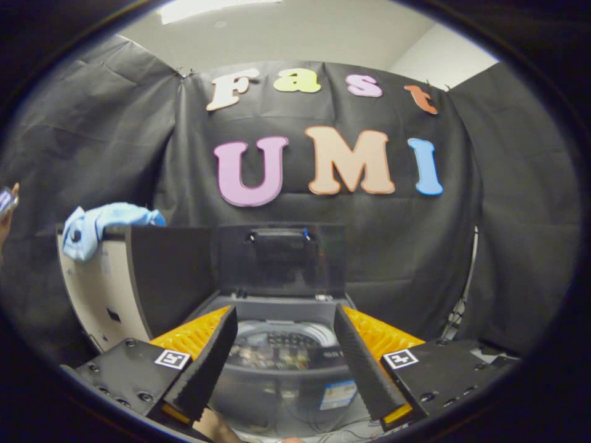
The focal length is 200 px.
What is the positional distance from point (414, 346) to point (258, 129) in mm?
836

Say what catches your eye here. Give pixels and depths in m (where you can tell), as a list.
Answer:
- beige appliance (99, 295)
- dark panel (170, 277): 0.319 m
- light blue cloth (99, 227)
- open drum (284, 339)
- small top-loading washing machine (281, 369): 0.228 m

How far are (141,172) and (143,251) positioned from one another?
1.874 ft

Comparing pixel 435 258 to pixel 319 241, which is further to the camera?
pixel 435 258

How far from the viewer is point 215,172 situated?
728mm

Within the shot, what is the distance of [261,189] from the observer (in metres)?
0.709

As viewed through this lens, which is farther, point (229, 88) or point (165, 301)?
point (229, 88)

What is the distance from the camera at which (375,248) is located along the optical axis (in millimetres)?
696

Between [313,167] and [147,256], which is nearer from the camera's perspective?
[147,256]

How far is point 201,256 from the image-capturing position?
18.25 inches

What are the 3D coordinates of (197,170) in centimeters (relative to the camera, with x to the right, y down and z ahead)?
(-39.3, -24.2, 72.2)

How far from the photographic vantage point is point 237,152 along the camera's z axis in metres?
0.719

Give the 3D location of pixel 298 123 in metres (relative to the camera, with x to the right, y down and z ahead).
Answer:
(0.015, -0.437, 0.703)

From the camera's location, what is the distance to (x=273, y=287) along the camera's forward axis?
20.07 inches

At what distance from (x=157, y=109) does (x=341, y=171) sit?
89.9 cm

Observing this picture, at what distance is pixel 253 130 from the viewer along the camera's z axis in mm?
715

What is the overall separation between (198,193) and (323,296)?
2.052 feet

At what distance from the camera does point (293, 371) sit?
0.223 metres
